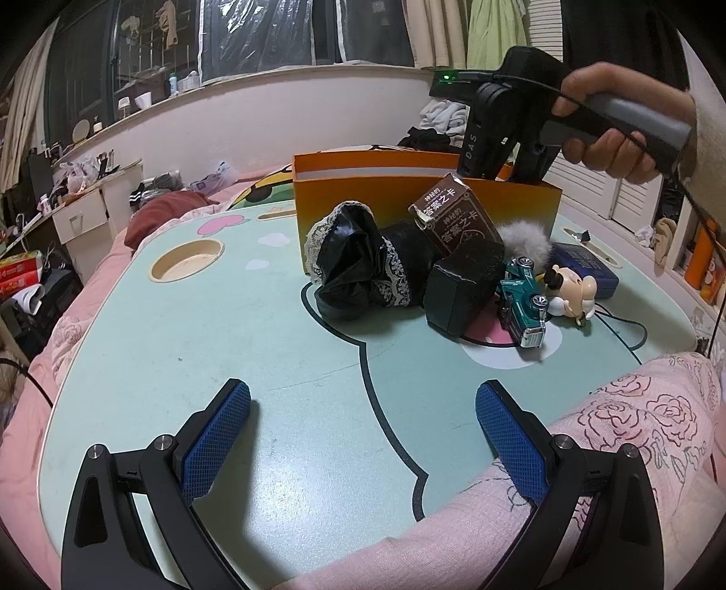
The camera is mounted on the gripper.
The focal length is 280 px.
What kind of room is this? Bedroom
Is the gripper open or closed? The gripper is open.
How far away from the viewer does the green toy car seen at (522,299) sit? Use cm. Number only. 13.4
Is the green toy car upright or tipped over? Tipped on its end
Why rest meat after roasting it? To keep it juicy
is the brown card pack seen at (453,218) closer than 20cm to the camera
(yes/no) Yes.
